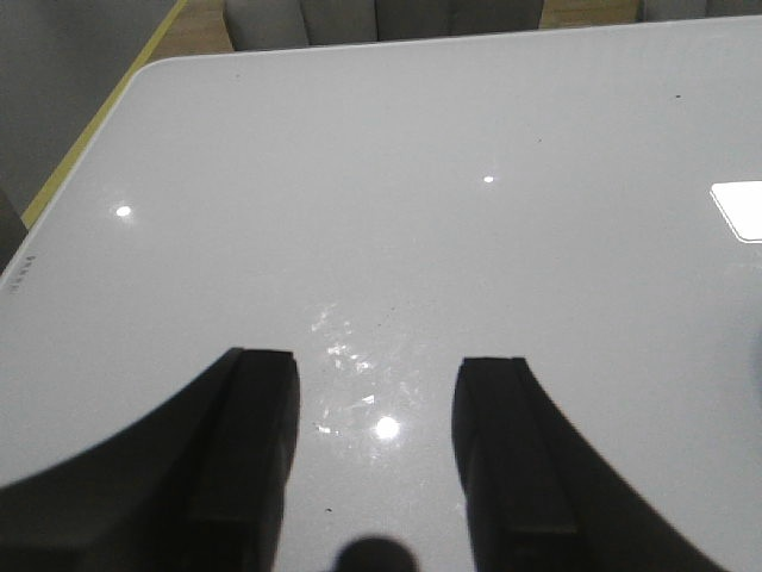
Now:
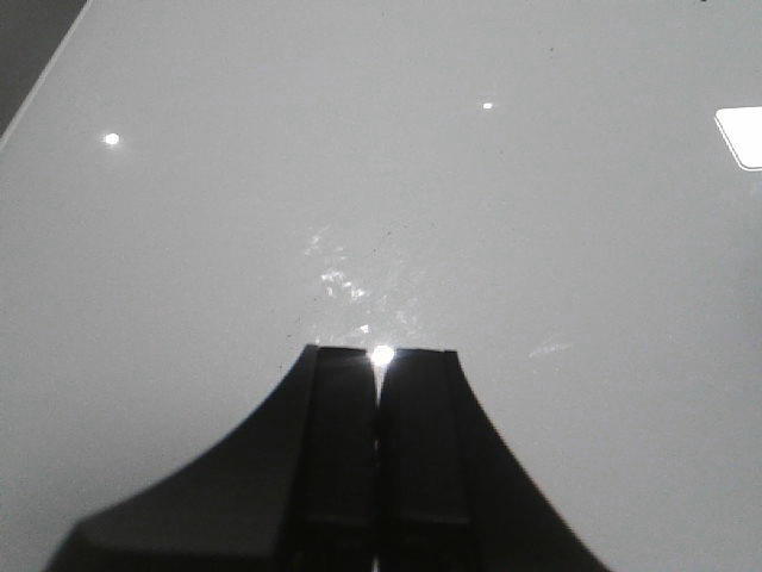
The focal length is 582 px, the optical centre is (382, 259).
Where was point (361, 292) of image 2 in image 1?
[366, 364]
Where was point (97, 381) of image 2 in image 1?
hidden
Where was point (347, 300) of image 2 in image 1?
[353, 372]
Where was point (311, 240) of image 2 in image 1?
[320, 315]
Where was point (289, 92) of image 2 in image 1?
[302, 178]
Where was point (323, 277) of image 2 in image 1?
[330, 350]
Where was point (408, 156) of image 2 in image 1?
[411, 236]
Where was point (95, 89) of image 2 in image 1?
[124, 177]
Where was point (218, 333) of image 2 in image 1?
hidden
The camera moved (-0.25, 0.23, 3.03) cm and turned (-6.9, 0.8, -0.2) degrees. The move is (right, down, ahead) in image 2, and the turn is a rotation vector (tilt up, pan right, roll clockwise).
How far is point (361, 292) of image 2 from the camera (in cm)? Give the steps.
Match in image 1: (366, 364)
Lens distortion: small
With the camera's turn undone = (366, 364) rotated by (6.9, -0.8, 0.2) degrees = (358, 293)
Shift in x = 358 - 361 = -3 px, too small to triangulate
Depth ≈ 36.6 cm
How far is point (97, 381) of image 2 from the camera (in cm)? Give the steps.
Match in image 1: hidden, so can't triangulate
Depth ≈ 33.9 cm
